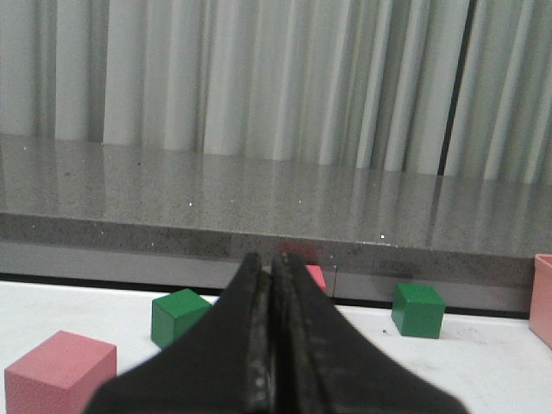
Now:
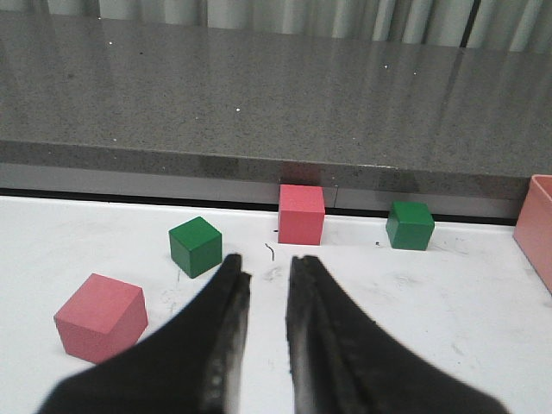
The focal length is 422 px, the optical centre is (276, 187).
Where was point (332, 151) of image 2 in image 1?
[329, 232]
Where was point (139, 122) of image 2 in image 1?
[131, 205]
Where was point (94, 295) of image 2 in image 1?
[57, 350]
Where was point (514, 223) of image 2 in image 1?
[527, 316]
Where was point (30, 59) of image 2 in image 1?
[29, 163]
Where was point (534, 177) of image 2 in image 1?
[538, 256]
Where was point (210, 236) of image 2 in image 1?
[198, 306]
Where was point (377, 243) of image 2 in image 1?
[384, 331]
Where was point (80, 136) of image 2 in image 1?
[68, 212]
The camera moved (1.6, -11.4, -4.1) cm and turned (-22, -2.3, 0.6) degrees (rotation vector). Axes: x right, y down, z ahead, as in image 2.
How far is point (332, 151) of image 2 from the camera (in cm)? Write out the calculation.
Same point in image 1: (329, 232)
Lens distortion: small
Corrected for the turn = (329, 232) rotated by (22, 2.3, -0.6) degrees = (348, 66)
Disparity in y = 66 - 151 = -85 px
Pixels from centre = 66 - 187 = -121 px
Depth = (focal length * move down - pixels from centre * move ahead) / disparity = (422 * (-11.4) - (-121) * (-4.1)) / (-85) = (-4810.8 - 496.1) / (-85) = -5306.9 / (-85) = 62.4 cm
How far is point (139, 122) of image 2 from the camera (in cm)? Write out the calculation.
Same point in image 1: (131, 205)
Lens distortion: small
Corrected for the turn = (131, 205) rotated by (22, 2.3, -0.6) degrees = (141, 40)
Disparity in y = 40 - 122 = -82 px
Pixels from centre = 40 - 187 = -147 px
Depth = (focal length * move down - pixels from centre * move ahead) / disparity = (422 * (-11.4) - (-147) * (-4.1)) / (-82) = (-4810.8 - 602.7) / (-82) = -5413.5 / (-82) = 66.0 cm
